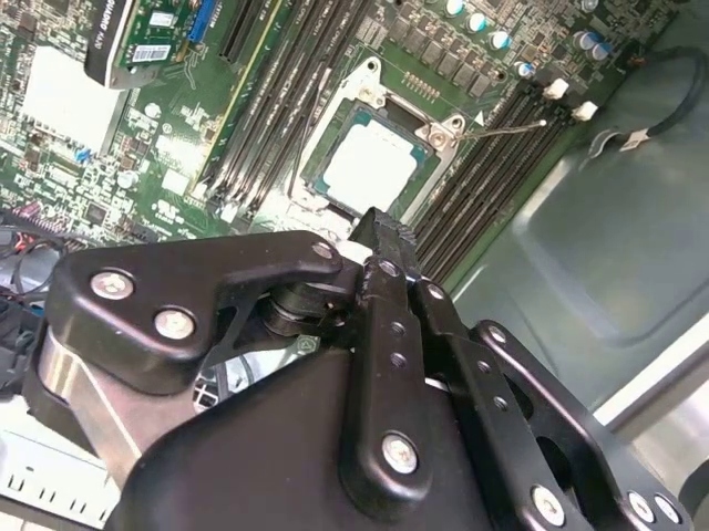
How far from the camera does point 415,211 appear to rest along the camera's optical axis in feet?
0.880

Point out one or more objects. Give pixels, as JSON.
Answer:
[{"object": "thin wire lever", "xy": [504, 129]}]

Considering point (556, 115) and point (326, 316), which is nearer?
point (326, 316)

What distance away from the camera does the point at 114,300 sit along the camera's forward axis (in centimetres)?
6.9

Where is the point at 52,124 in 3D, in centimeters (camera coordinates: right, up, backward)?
(-16.7, 7.7, -24.2)

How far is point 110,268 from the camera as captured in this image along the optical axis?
0.074 metres

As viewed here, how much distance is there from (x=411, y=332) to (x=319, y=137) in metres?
0.178

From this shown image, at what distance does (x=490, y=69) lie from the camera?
233mm

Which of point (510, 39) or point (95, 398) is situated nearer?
point (95, 398)

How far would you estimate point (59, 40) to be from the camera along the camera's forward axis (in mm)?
230

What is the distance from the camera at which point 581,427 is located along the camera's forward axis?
100mm

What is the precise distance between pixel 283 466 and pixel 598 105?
259mm

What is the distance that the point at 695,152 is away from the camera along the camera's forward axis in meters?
0.174

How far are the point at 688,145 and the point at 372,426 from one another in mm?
192

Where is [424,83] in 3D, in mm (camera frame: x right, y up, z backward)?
(39, 97, -237)

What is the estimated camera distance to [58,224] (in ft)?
0.908

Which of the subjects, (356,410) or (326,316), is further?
(326,316)

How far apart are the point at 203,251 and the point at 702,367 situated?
147mm
